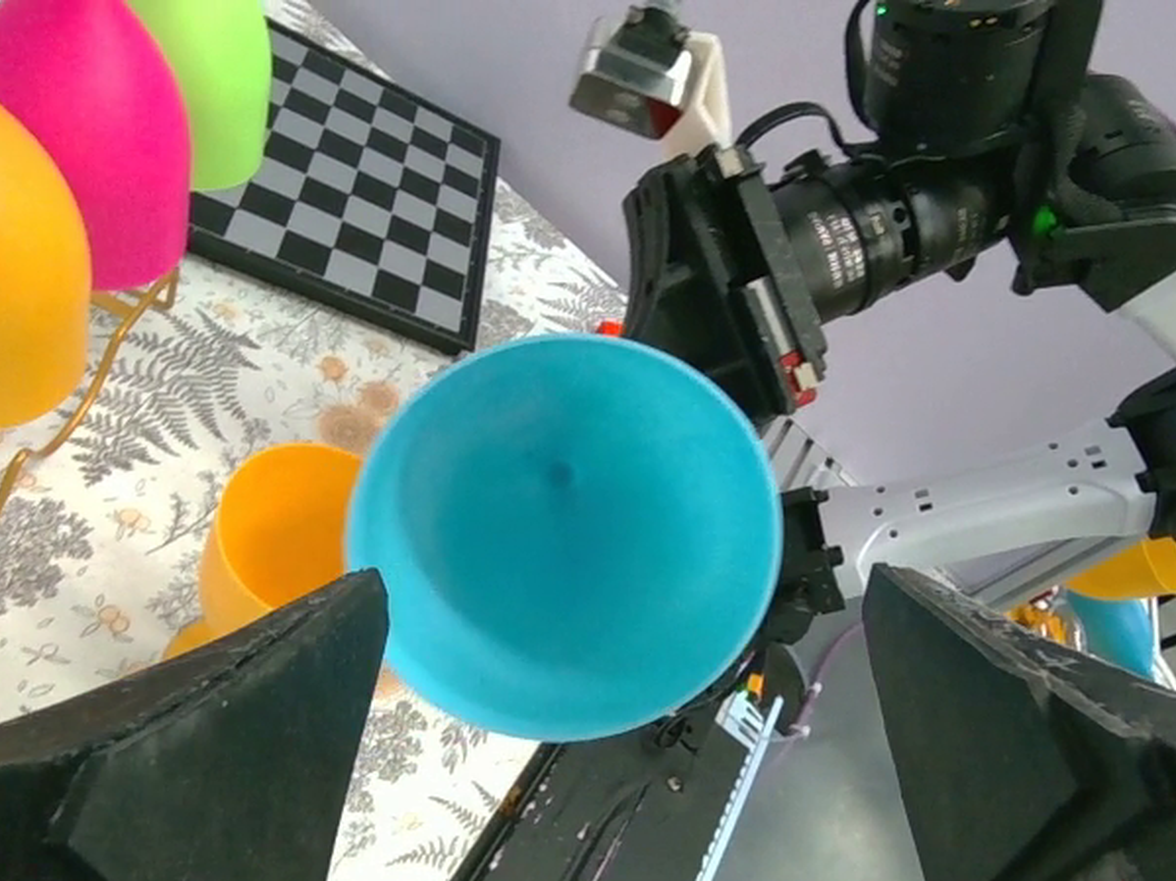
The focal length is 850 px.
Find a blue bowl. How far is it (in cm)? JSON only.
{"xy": [568, 528], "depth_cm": 19.5}
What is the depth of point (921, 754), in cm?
12.0
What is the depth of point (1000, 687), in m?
0.095
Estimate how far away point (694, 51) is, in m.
0.309
